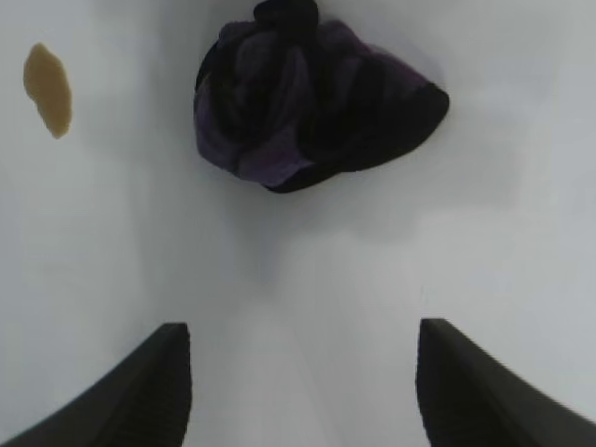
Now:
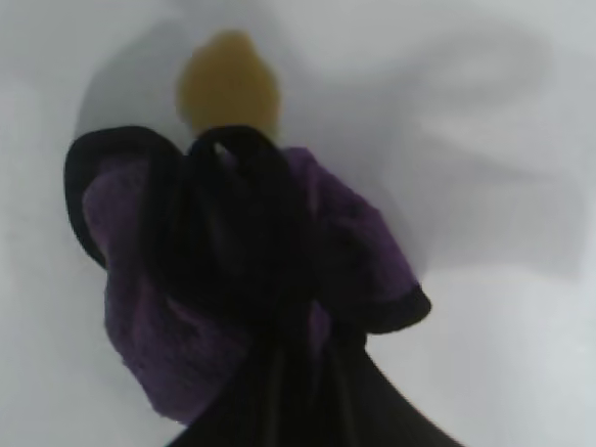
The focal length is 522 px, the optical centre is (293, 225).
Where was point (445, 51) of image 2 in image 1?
[119, 22]
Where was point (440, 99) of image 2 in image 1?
[125, 48]
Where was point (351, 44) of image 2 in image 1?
[78, 33]
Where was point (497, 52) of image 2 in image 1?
[140, 15]
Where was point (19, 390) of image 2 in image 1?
out of view
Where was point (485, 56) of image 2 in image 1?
[136, 19]
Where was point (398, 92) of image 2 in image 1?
[106, 51]
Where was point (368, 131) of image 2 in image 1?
[101, 77]
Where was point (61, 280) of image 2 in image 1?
out of view
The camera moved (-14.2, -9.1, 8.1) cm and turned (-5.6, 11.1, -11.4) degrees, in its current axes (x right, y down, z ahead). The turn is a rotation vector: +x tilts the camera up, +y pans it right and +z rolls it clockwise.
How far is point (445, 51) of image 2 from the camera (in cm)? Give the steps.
In image 1: (119, 22)
Lens distortion: small
With the camera's turn undone = (119, 22) rotated by (5.6, -11.1, 11.4) degrees = (43, -106)
Parallax in x = 43 - 445 = -402 px
Pixels from centre = 43 - 293 = -250 px
Depth = (focal length * move right - pixels from centre * move ahead) / parallax = (522 * (-14.2) - (-250) * 8.1) / (-402) = (-7412.4 - (-2025)) / (-402) = -5387.4 / (-402) = 13.4 cm
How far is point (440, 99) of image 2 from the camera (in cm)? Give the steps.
In image 1: (125, 48)
Lens distortion: small
With the camera's turn undone = (125, 48) rotated by (5.6, -11.1, 11.4) degrees = (45, -73)
Parallax in x = 45 - 440 = -395 px
Pixels from centre = 45 - 293 = -248 px
Depth = (focal length * move right - pixels from centre * move ahead) / parallax = (522 * (-14.2) - (-248) * 8.1) / (-395) = (-7412.4 - (-2008.8)) / (-395) = -5403.6 / (-395) = 13.7 cm
